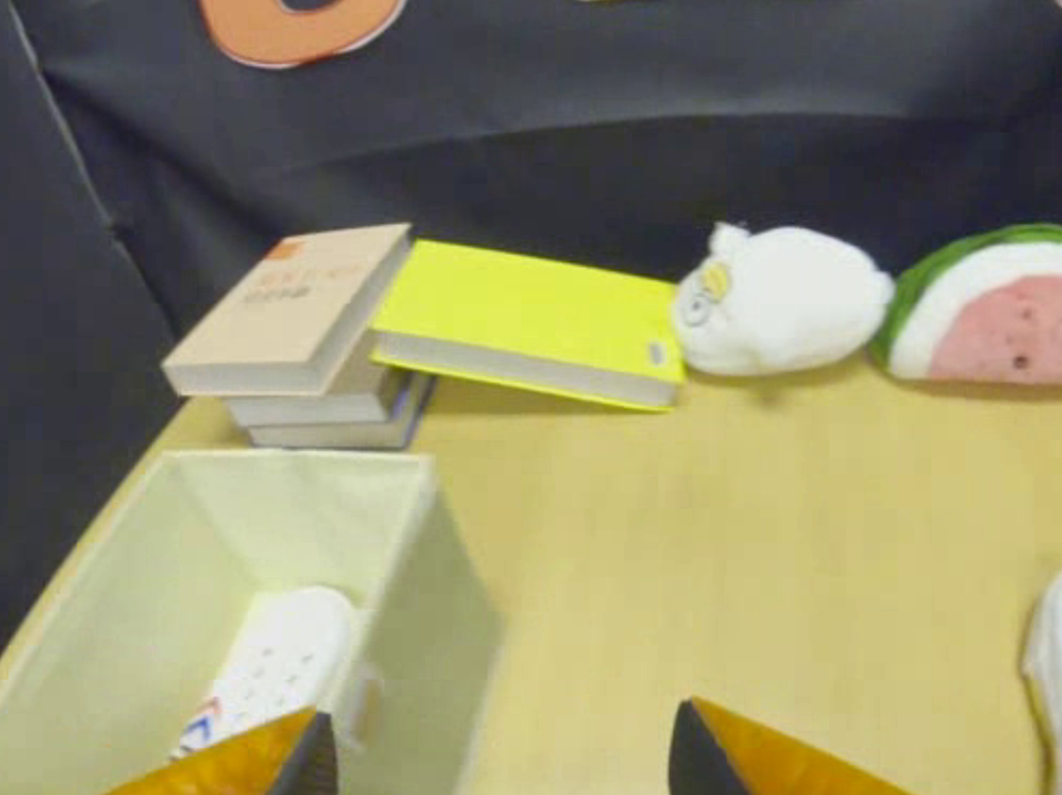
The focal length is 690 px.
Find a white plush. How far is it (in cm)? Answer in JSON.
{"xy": [787, 298], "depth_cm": 51.9}
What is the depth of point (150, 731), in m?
0.354
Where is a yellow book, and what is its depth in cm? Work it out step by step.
Pixel: (501, 319)
Edges: (385, 298), (678, 349)
Span in the image = sqrt((678 - 385)**2 + (349 - 298)**2) = 297 px
Physical span ~ 25.4 cm
Distance from the camera = focal length * physical span / span in the image = 690 * 25.4 / 297 = 59.0 cm
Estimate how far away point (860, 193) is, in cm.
67.9
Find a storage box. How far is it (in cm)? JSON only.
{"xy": [244, 522], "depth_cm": 41.6}
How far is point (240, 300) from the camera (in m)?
0.632
